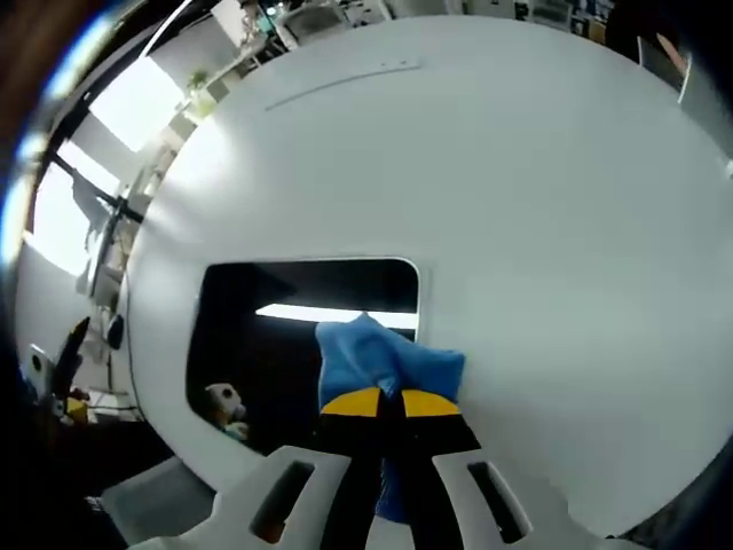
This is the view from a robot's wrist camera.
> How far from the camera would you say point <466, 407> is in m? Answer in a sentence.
I'd say 0.121 meters.
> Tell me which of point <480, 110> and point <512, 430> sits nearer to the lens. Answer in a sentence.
Point <512, 430> is nearer.
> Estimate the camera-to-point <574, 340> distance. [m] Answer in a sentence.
It's about 0.113 meters away.
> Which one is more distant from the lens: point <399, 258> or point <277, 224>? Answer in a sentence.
Point <277, 224> is more distant.
